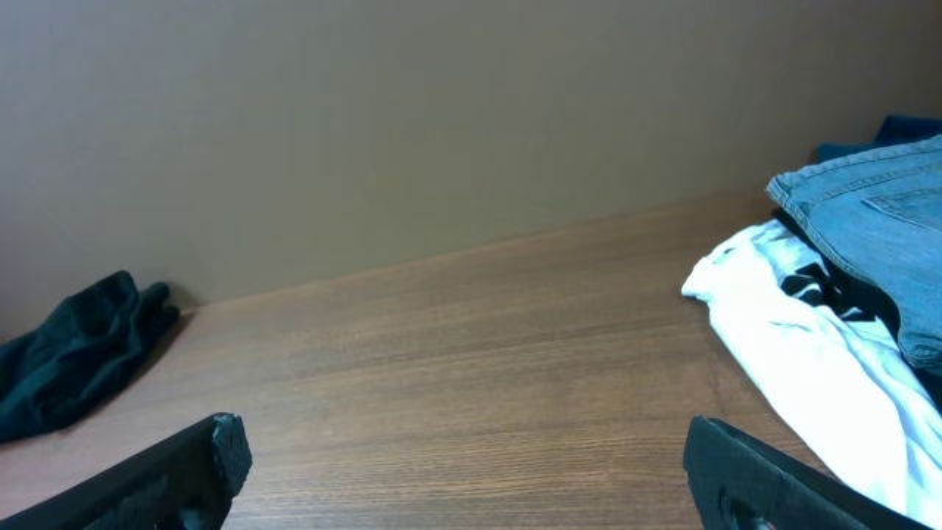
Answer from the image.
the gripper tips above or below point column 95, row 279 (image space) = below
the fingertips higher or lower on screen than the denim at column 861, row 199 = lower
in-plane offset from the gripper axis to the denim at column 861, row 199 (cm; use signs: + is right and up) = (+32.1, -4.2)
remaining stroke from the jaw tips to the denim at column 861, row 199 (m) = 0.304
